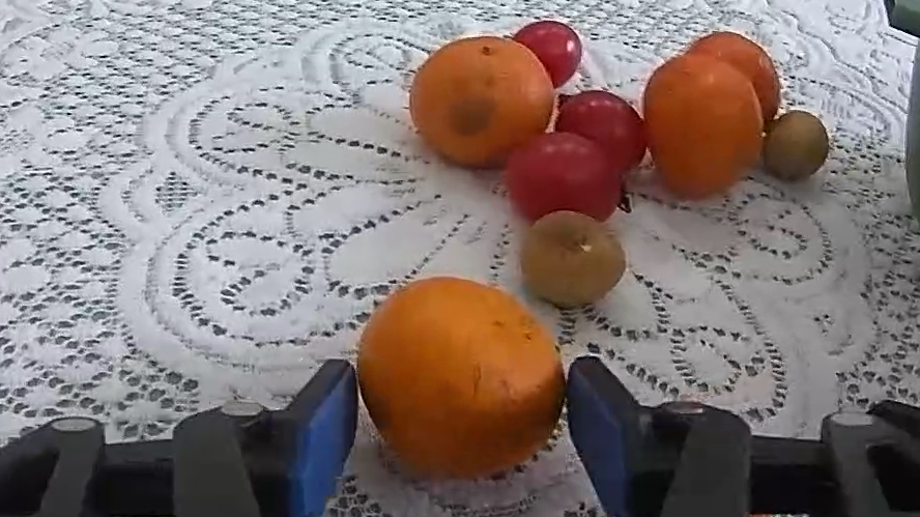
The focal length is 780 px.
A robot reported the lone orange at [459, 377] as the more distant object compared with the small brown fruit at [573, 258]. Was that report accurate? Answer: no
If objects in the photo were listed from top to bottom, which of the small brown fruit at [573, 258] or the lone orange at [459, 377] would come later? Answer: the lone orange
